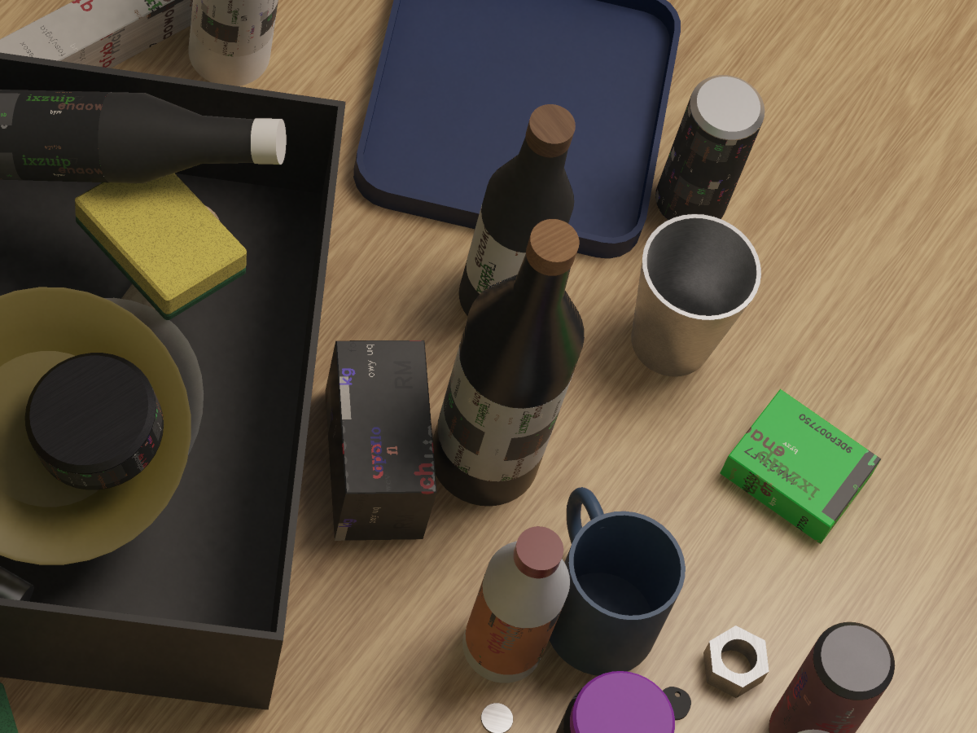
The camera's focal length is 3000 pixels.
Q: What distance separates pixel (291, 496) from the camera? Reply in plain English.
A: It's 194 cm away.
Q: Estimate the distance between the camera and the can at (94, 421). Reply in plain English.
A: Somewhere near 191 cm.
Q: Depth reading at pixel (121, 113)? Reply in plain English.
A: Approximately 197 cm.
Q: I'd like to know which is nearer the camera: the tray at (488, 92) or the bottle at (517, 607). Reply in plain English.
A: The nearer one is the bottle.
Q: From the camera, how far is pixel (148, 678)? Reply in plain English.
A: About 194 cm.
